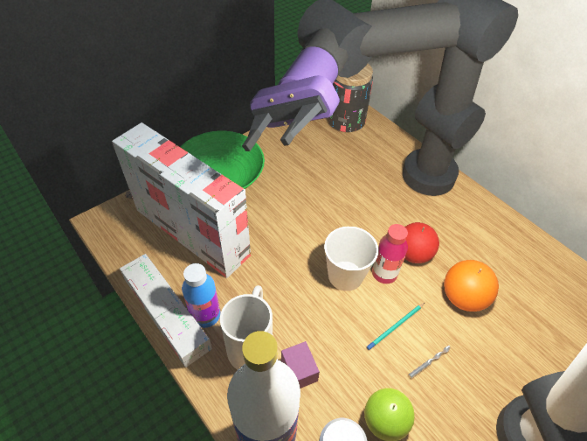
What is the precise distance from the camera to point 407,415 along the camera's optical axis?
0.608 metres

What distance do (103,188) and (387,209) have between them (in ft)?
2.489

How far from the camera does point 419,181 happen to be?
903 millimetres

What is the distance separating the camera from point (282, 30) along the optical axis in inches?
100.16

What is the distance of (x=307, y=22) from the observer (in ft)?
2.254

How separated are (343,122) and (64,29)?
583mm

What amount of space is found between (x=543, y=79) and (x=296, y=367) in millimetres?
643

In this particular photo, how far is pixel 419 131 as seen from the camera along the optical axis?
111.7cm

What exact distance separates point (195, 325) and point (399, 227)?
0.342 meters

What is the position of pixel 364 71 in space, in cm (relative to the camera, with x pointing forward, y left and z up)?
(94.8, -14.4, 30.0)

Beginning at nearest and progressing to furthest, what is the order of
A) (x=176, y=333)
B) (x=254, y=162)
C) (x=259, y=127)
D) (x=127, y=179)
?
(x=259, y=127) < (x=176, y=333) < (x=127, y=179) < (x=254, y=162)

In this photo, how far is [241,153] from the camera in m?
0.964

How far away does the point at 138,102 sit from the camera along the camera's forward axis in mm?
1144

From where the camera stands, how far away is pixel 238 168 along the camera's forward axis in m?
0.952

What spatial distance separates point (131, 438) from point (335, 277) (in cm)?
85.6

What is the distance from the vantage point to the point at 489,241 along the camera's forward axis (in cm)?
85.7

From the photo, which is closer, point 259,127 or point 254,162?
point 259,127

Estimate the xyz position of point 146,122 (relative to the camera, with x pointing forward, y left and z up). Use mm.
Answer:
(1195, 369, 247)

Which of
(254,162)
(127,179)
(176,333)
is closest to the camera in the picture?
(176,333)

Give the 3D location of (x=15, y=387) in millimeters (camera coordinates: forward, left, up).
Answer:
(1338, 777, -465)

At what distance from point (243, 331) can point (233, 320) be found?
0.050 meters
